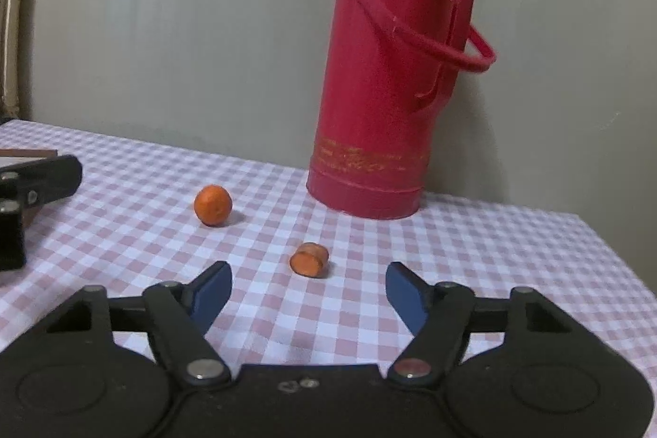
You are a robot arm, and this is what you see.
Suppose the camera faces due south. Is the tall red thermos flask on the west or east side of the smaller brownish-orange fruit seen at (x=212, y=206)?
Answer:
West.
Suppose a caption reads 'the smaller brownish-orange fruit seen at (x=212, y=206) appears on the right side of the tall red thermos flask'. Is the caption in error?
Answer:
Yes.
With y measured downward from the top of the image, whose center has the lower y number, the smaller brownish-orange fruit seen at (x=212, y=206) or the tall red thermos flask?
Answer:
The tall red thermos flask.
